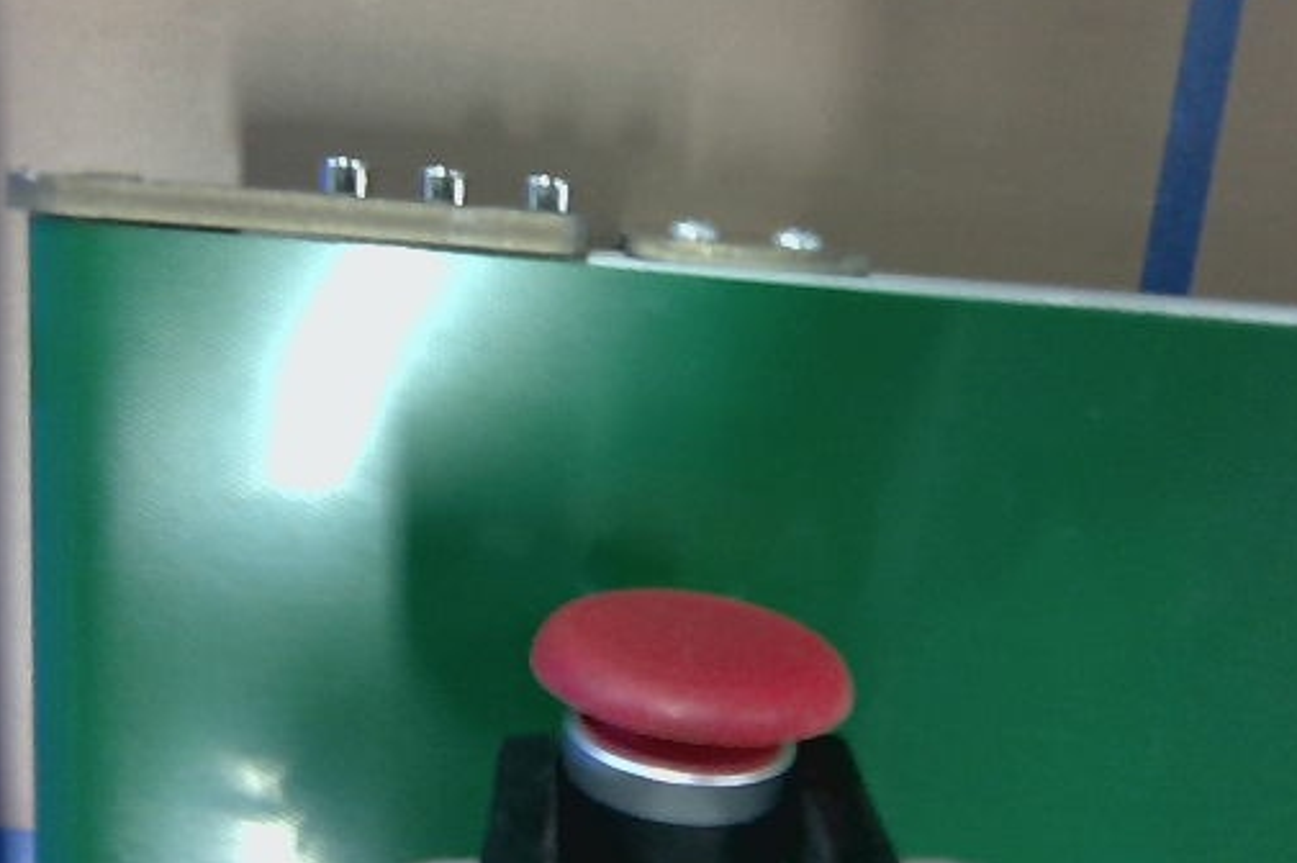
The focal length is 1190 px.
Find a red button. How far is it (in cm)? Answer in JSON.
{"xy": [689, 674], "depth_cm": 14.8}
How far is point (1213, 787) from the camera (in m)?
0.180
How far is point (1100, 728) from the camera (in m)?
0.178
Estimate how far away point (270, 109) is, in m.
0.233
